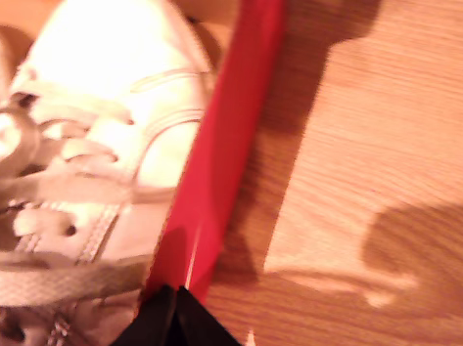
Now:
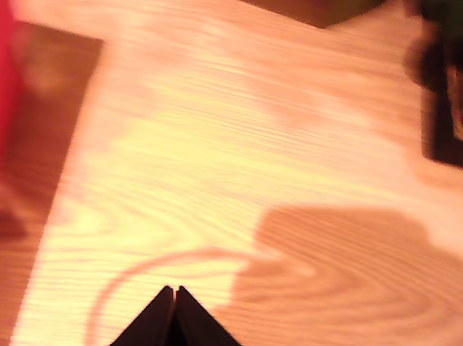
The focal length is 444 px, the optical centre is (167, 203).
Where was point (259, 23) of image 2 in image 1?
out of view
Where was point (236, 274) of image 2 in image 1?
out of view
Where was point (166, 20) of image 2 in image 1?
out of view
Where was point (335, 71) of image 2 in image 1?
out of view
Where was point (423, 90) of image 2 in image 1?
out of view
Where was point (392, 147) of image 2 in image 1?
out of view
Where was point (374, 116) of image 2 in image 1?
out of view
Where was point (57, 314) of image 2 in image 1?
out of view
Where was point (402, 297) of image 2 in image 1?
out of view
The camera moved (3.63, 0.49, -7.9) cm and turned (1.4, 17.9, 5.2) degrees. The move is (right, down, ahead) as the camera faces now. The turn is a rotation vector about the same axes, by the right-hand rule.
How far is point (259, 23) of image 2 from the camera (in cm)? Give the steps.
Match in image 1: out of view, so can't triangulate
Depth ≈ 33.6 cm
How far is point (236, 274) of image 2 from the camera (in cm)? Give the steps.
Match in image 1: out of view, so can't triangulate
Depth ≈ 27.8 cm
